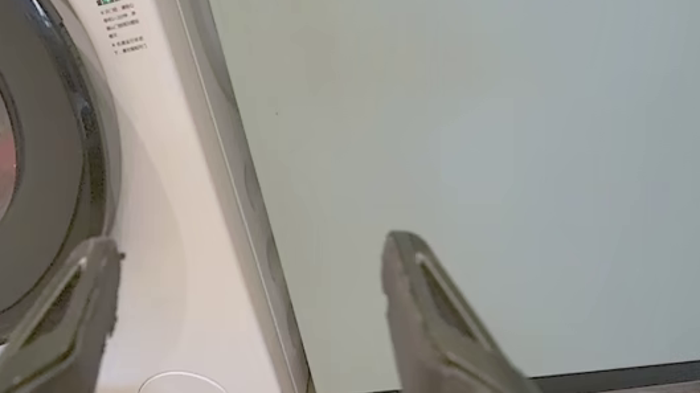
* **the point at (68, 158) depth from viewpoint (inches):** 20.8
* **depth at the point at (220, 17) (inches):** 20.1
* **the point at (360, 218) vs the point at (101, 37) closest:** point at (101, 37)
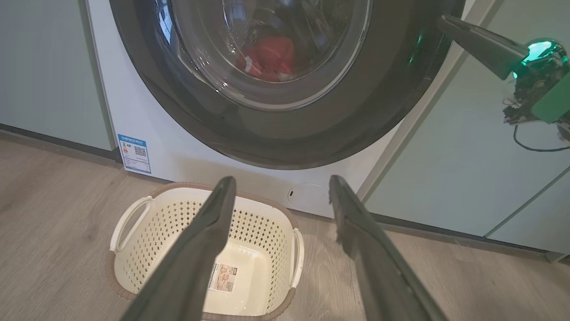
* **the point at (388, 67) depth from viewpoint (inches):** 14.4
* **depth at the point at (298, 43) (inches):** 16.2
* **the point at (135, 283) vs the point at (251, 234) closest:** point at (135, 283)
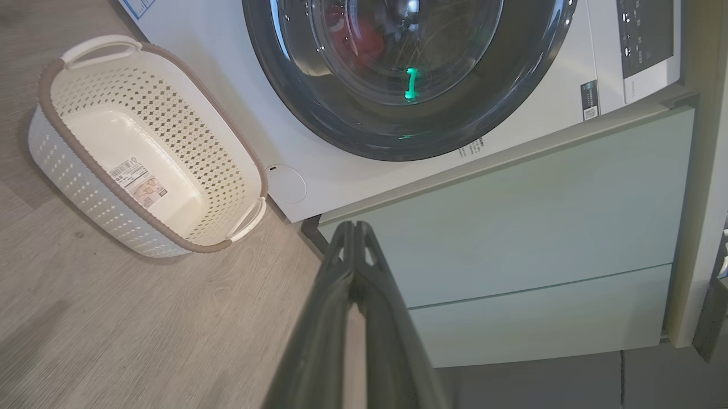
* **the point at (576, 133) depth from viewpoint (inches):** 19.5
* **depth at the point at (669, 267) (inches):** 25.0
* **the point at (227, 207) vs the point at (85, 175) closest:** point at (85, 175)
